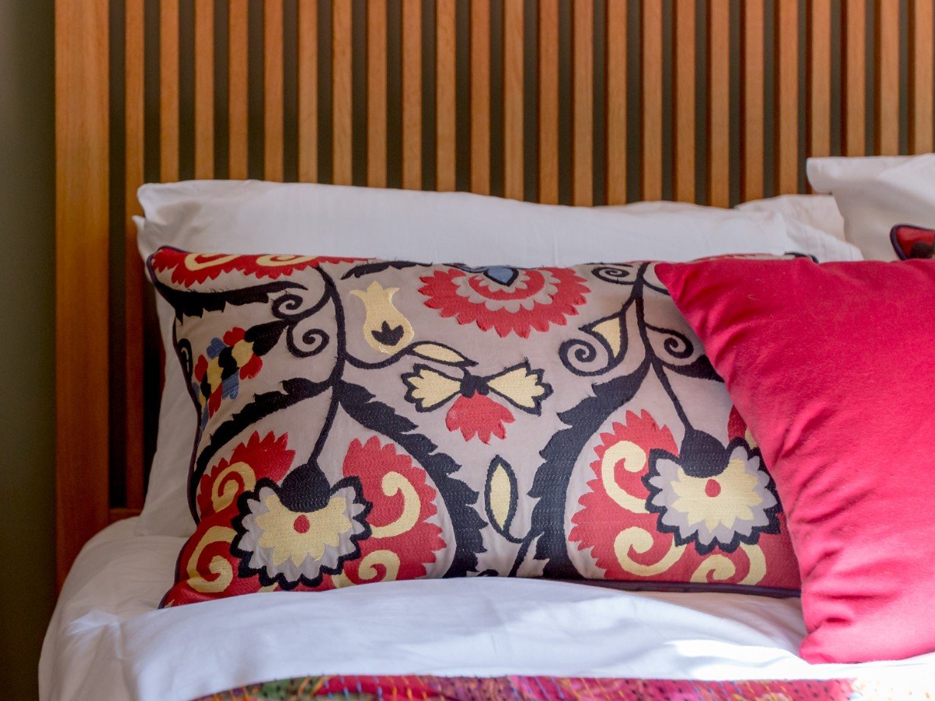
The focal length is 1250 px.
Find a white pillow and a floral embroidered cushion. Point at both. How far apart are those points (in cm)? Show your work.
White pillow: pixel (414, 243), depth ≈ 130.7 cm
Floral embroidered cushion: pixel (457, 427), depth ≈ 101.4 cm
Difference across the image ≈ 16.3 cm
Depth difference = 130.7 − 101.4 = 29.3 cm
Straight-line distance = √(difference across the image² + depth difference²) = √(16.3² + 29.3²) = 33.5 cm
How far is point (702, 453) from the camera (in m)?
1.009
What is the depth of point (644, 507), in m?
0.999
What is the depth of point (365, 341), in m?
1.055
